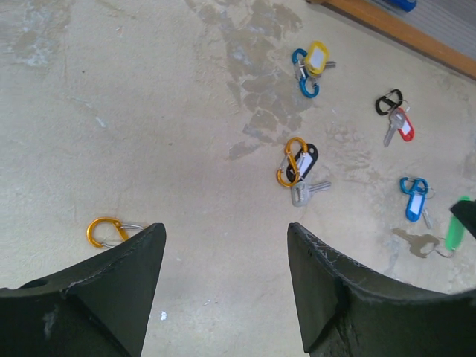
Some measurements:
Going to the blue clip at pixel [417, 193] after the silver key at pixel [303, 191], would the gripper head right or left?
Right.

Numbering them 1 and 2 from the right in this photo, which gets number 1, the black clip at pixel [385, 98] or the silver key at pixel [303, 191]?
The black clip.

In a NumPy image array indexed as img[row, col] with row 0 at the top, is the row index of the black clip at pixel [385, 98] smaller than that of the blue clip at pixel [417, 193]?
Yes.

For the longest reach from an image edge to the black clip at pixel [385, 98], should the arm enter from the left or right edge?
Left.

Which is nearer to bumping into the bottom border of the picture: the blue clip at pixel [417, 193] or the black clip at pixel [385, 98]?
The blue clip.

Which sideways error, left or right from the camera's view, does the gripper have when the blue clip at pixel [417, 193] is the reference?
Left.

